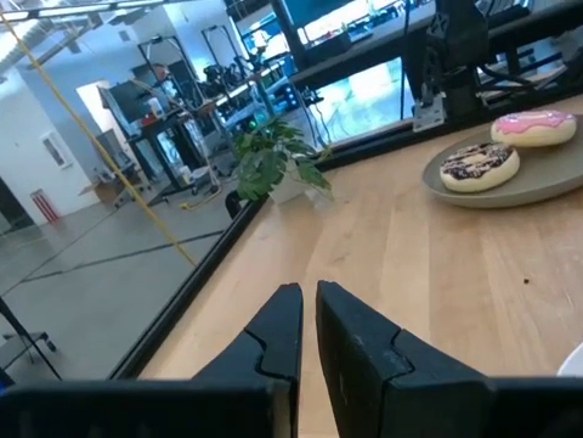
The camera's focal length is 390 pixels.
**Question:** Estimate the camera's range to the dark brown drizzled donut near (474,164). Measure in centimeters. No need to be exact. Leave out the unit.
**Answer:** 46

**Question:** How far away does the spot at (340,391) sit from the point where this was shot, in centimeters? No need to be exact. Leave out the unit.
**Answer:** 8

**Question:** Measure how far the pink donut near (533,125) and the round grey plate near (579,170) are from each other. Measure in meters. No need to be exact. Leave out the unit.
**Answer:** 0.07

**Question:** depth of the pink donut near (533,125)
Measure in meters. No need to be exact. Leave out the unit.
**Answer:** 0.45

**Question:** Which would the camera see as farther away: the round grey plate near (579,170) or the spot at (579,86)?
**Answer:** spot at (579,86)

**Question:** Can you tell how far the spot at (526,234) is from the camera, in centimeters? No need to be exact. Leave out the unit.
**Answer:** 36

